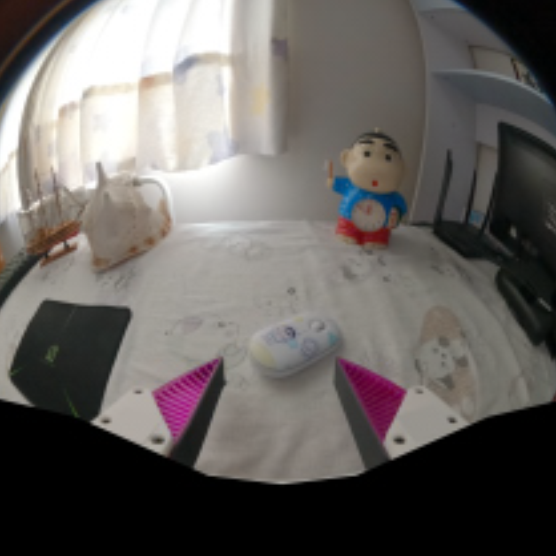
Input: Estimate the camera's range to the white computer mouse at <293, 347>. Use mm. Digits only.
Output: 224
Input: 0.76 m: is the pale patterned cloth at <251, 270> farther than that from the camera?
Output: no
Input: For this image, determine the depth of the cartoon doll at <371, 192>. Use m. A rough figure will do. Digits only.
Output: 0.37
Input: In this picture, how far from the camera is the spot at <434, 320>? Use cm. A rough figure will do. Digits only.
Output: 28
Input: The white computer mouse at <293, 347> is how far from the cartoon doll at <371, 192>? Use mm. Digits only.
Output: 303
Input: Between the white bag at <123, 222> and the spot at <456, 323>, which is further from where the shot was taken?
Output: white bag at <123, 222>
